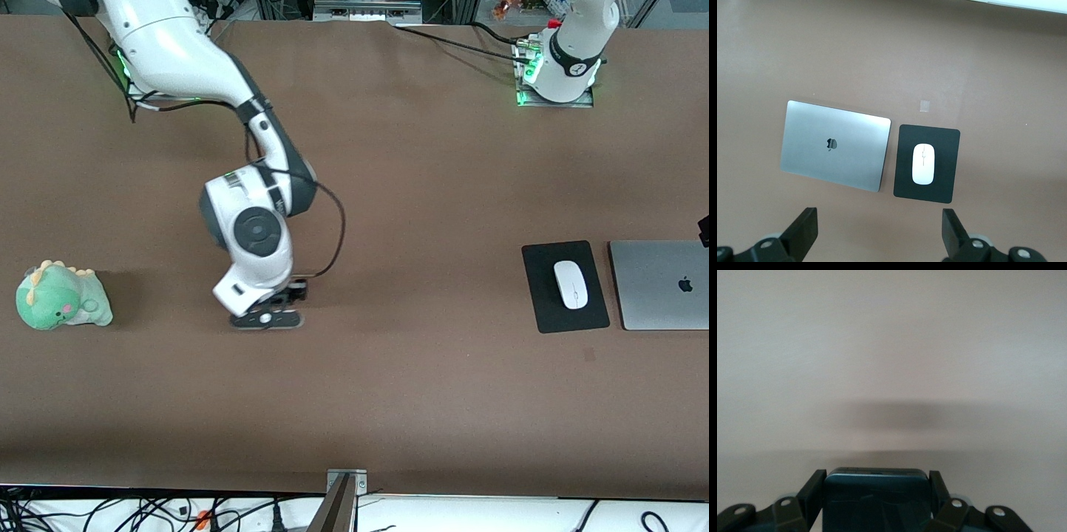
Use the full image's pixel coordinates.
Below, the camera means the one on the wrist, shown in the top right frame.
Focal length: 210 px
What's the range from the camera to the surface at (869, 127)?
584 mm
Next, the distance between the surface at (819, 170) and the mouse seen at (923, 164).
300 mm
Give me the range from the camera to the surface at (841, 60).
585 mm
Please tell me the depth of the mouse seen at (923, 164) as seen from the camera.
572 mm
Distance of the surface at (847, 244) from camera < 280 mm? Yes or no?
no
Report the depth value at the surface at (819, 170).
615 mm
